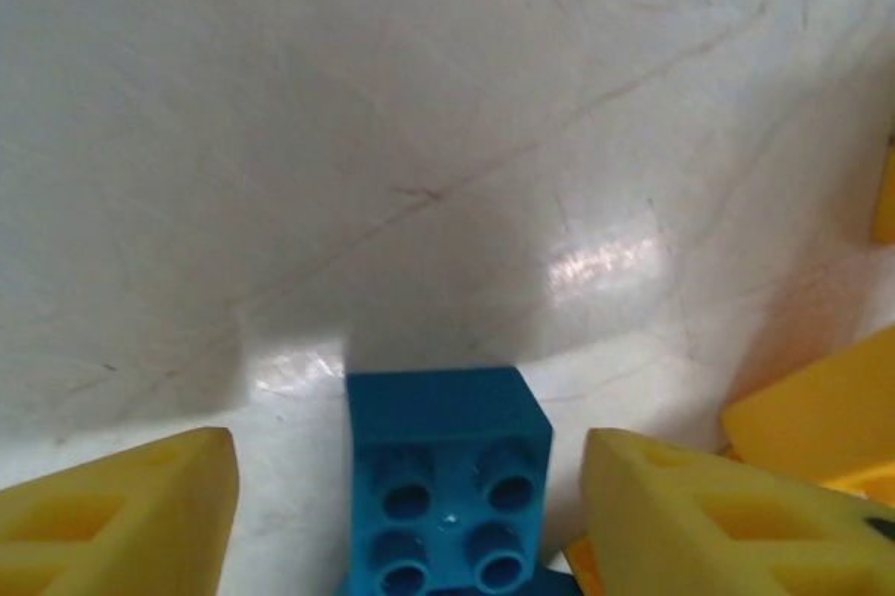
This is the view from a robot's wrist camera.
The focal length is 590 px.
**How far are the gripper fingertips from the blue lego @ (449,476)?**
0.7 cm

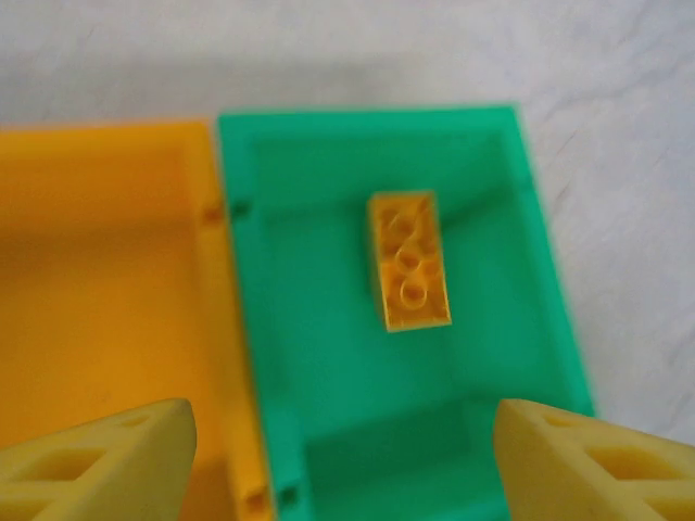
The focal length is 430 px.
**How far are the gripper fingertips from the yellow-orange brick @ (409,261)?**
12.3 cm

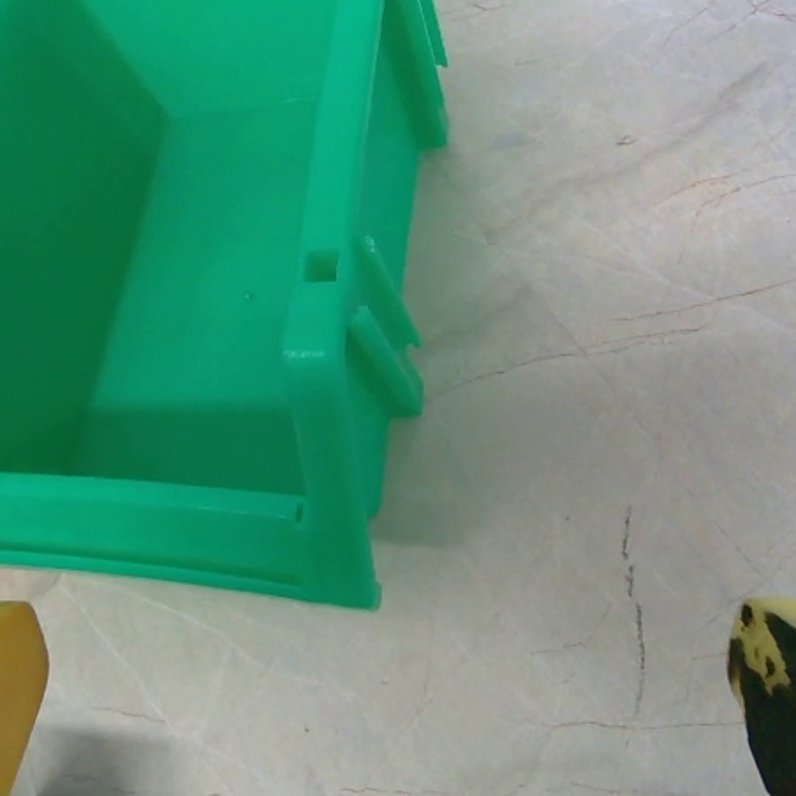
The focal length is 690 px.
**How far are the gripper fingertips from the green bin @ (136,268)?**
18.2 cm

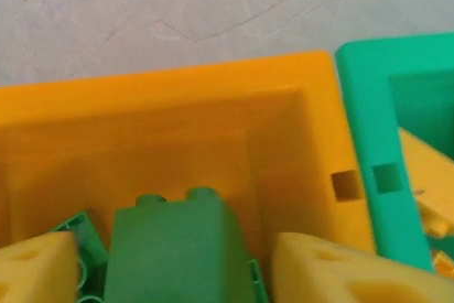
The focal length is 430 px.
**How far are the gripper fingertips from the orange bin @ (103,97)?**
4.1 cm

